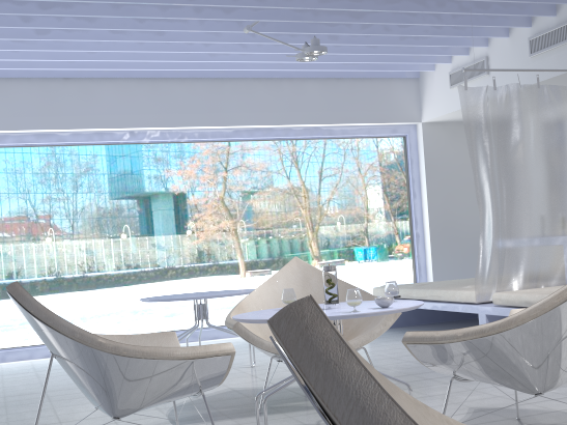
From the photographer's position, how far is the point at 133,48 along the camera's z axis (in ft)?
24.7

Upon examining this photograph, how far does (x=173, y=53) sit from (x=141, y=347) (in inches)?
197

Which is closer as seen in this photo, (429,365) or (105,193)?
(429,365)

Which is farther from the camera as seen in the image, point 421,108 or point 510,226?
point 421,108

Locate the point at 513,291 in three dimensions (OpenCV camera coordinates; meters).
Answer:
(1.57, 0.54, 6.15)

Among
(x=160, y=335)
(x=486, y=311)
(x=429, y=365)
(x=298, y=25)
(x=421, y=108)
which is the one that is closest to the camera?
(x=429, y=365)

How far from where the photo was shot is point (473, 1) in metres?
6.87

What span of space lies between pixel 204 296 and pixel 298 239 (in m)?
4.75

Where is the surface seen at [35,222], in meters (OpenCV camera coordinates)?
(-2.59, 0.12, 9.99)

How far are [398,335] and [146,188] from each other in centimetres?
381

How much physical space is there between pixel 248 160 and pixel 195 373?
7.36 m

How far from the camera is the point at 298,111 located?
29.7 feet

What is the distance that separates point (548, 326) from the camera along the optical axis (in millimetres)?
3072

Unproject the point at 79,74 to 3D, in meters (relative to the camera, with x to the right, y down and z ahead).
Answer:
(-1.78, -1.21, 8.42)

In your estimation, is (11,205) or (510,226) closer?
(510,226)

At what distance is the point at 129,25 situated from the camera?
6814mm

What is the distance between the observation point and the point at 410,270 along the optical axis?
11.2 metres

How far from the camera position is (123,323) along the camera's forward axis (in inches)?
401

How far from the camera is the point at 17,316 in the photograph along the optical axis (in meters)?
9.87

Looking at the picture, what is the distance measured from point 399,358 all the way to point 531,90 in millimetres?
2174

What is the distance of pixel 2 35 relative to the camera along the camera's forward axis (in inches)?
272

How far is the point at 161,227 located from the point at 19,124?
2.47m

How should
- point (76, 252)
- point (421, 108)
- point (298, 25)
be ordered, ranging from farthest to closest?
point (76, 252)
point (421, 108)
point (298, 25)
